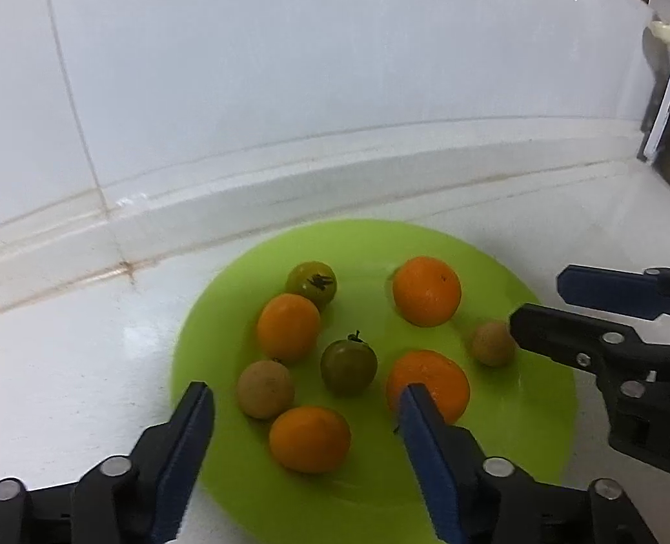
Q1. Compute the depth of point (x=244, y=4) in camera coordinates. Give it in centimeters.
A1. 19.2 centimeters

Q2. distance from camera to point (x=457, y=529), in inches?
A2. 2.6 inches

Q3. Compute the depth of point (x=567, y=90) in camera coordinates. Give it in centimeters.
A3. 35.2 centimeters

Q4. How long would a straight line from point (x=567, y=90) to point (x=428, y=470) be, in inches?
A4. 17.1 inches

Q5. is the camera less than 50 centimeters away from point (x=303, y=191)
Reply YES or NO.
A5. YES

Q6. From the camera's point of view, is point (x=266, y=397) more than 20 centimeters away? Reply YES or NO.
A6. NO

